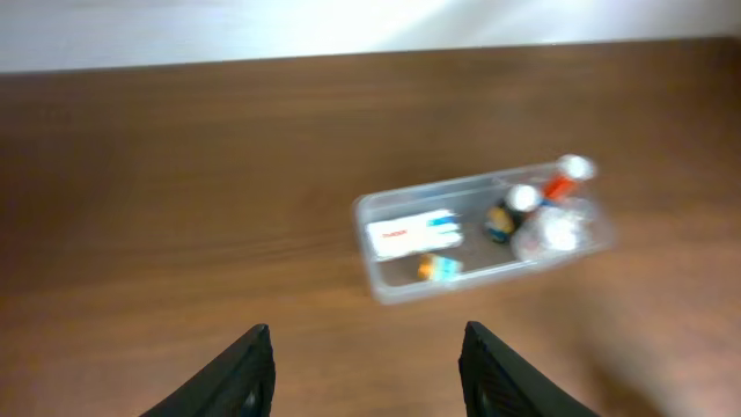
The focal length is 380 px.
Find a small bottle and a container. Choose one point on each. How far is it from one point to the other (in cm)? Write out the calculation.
Small bottle: pixel (505, 216), depth ≈ 52.9 cm
Container: pixel (467, 196), depth ≈ 55.0 cm
Difference in the image plane ≈ 5.7 cm
Depth difference = 55.0 - 52.9 = 2.1 cm
Distance = sqrt(difference in the image plane^2 + depth difference^2) = sqrt(5.7^2 + 2.1^2) = 6.1 cm
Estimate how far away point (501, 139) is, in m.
0.666
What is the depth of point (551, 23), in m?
0.773
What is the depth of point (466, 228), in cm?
57.8
